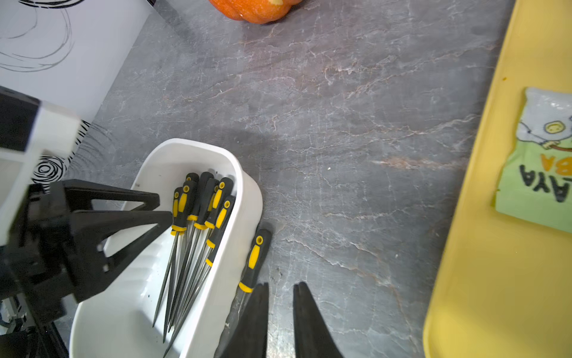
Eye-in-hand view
Is the yellow tray at column 495, row 279 on the gripper's right or left side?
Right
What depth would a depth sensor at the camera report for the yellow tray at column 495, row 279? Roughly is fine.
14 centimetres
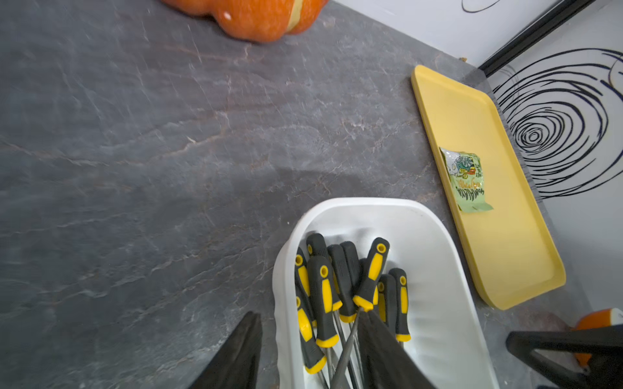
Is the files at column 324, row 297 on the gripper's right or left side?
Right
What depth would a depth sensor at the camera report for the files at column 324, row 297? Roughly is fine.
17 centimetres
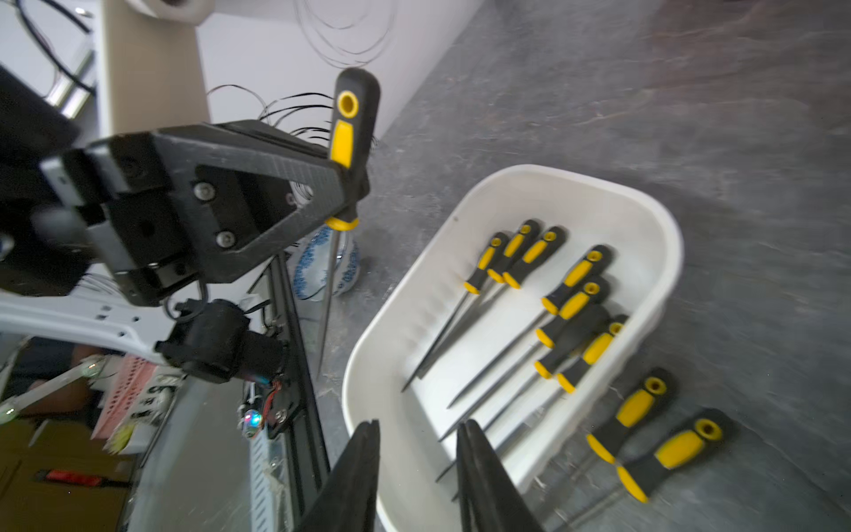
Is the white storage box at column 645, row 203 on the gripper's right or left side?
Right
What depth would a depth sensor at the camera report for the white storage box at column 645, row 203? Roughly is fine.
17 centimetres
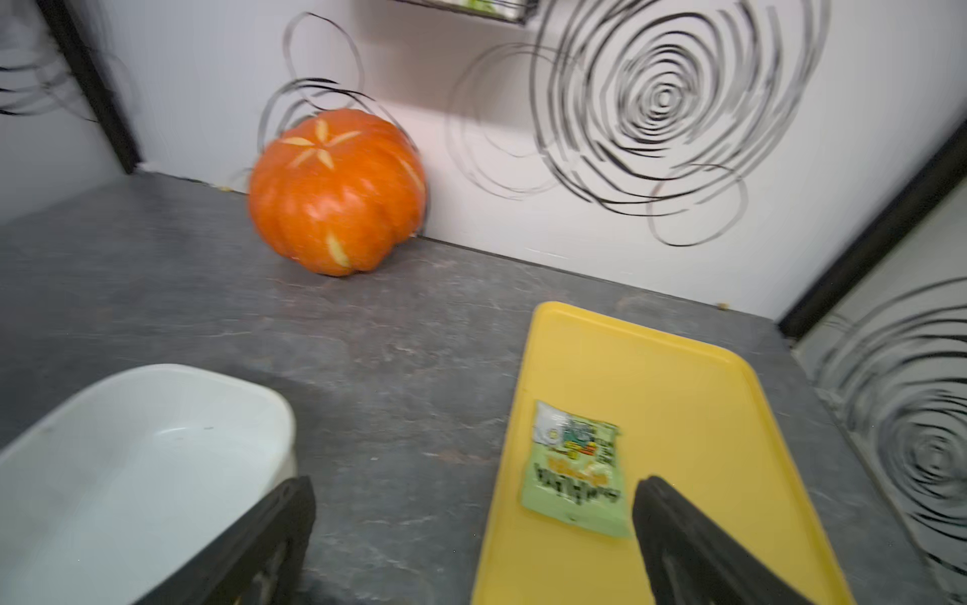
Is the green printed snack packet at column 575, row 466 on the gripper's right or left side?
Right
What depth would a depth sensor at the camera report for the green printed snack packet at column 575, row 466? Roughly is fine.
31 centimetres
